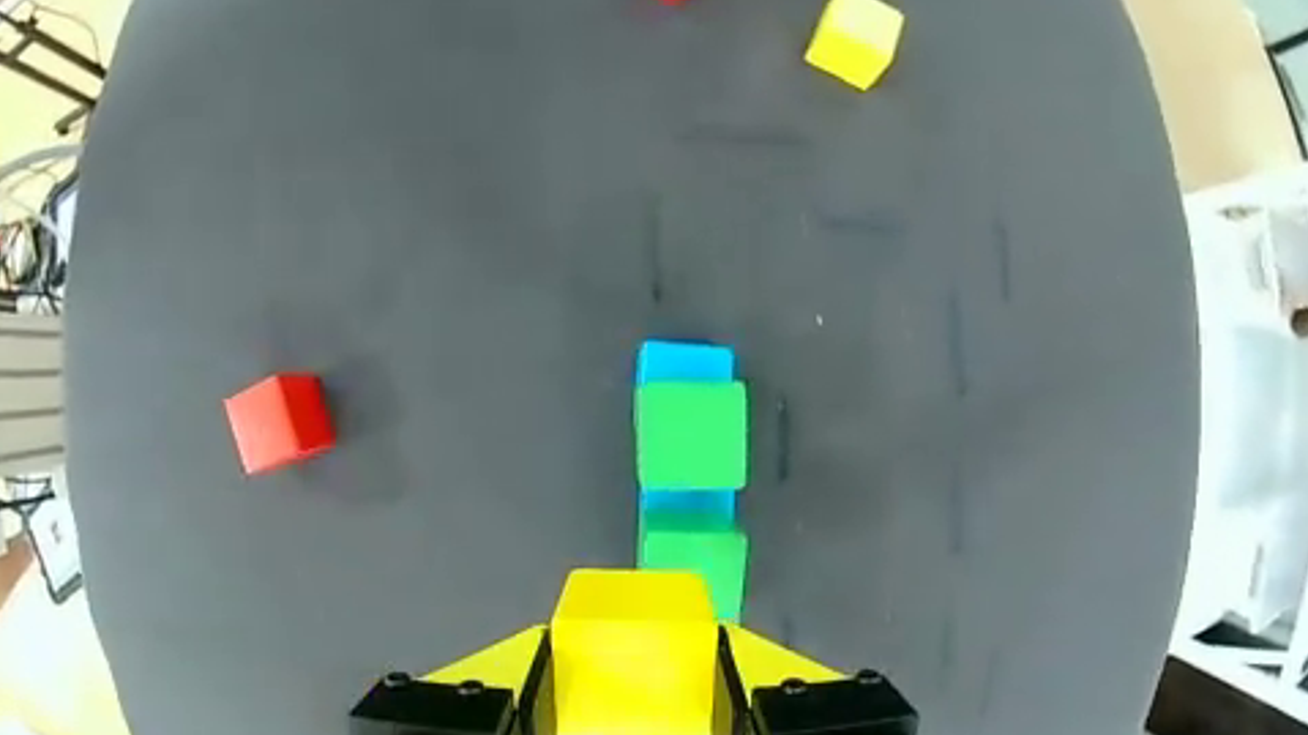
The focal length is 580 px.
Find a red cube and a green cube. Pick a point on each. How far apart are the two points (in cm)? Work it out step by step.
Red cube: pixel (282, 422), depth ~ 17.5 cm
Green cube: pixel (686, 422), depth ~ 15.6 cm
Gap in the image plane ~ 14.0 cm
Depth gap = 17.5 - 15.6 = 1.9 cm
Distance = sqrt(gap in the image plane**2 + depth gap**2) = sqrt(14.0**2 + 1.9**2) = 14.1 cm
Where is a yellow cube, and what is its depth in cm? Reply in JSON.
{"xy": [858, 31], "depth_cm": 18.3}
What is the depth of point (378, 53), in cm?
19.5
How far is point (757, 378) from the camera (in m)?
0.216
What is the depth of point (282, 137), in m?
0.194
